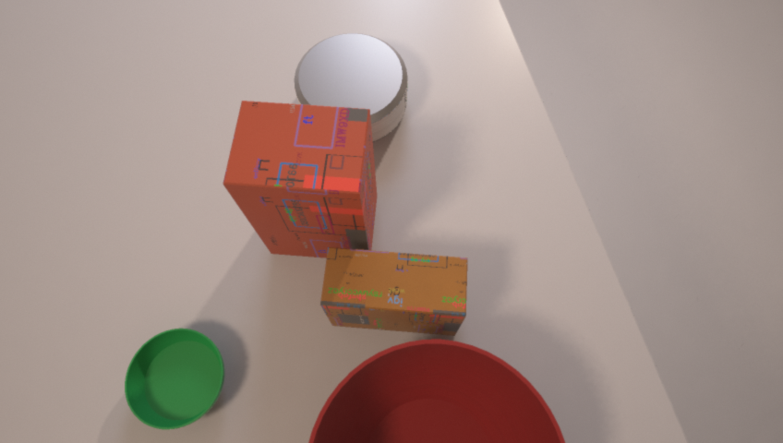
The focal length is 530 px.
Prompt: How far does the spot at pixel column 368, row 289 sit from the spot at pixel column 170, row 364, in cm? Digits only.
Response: 14.8

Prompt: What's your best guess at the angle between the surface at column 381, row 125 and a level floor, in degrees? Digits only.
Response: 90

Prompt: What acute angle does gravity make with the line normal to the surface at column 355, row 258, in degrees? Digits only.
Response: 0

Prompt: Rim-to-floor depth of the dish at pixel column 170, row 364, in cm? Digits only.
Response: 1.4

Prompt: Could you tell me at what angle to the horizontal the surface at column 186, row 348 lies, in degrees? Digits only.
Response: 0

